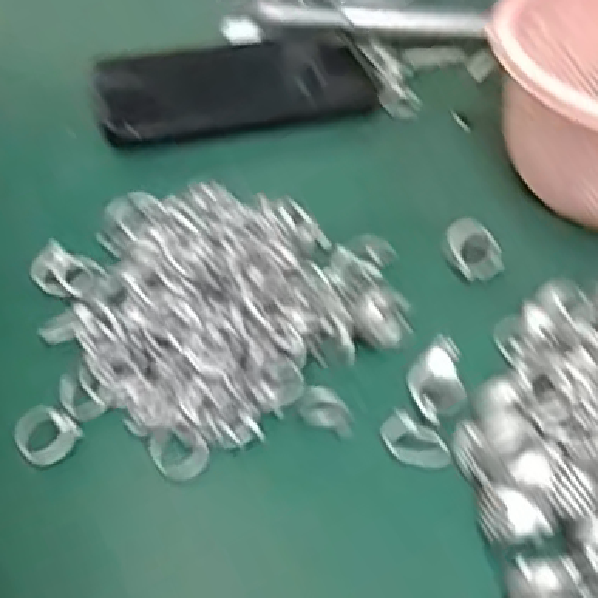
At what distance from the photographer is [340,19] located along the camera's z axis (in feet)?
1.825

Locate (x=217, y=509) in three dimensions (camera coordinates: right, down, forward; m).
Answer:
(-0.031, 0.079, 0.343)

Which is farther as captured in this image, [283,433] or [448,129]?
[448,129]

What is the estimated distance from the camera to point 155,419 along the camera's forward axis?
354 millimetres

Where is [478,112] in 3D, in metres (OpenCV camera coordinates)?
(0.108, -0.113, 0.523)

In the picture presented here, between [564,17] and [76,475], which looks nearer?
[76,475]

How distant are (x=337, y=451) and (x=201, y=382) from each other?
0.061 meters

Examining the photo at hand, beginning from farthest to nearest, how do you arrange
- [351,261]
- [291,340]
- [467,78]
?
[467,78], [351,261], [291,340]

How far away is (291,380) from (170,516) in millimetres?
70

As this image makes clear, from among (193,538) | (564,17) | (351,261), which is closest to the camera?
(193,538)

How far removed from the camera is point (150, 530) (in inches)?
13.35

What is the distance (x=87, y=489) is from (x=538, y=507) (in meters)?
0.169

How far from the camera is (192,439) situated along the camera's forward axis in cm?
35.0

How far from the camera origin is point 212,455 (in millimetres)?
349

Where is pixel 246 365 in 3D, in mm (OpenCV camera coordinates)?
(-21, 27, 363)

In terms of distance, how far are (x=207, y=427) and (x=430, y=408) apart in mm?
90

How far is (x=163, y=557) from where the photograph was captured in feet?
1.101

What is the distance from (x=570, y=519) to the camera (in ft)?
1.059

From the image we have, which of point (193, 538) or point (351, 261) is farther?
point (351, 261)

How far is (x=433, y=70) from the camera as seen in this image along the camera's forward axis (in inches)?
21.65

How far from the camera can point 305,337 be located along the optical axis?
1.236 ft

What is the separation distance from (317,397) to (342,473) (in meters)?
0.031

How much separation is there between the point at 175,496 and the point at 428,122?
278mm
